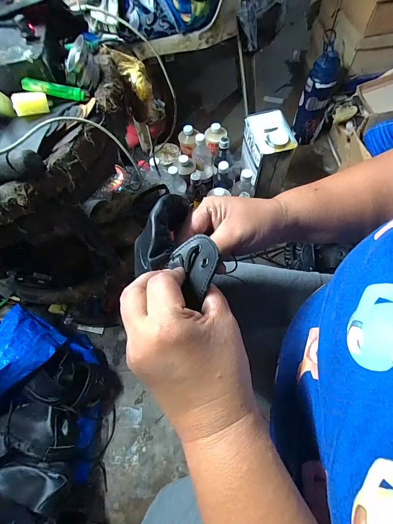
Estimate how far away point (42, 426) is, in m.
0.555
